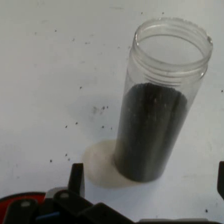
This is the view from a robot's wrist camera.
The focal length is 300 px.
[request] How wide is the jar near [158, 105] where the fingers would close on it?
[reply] 6.0 centimeters
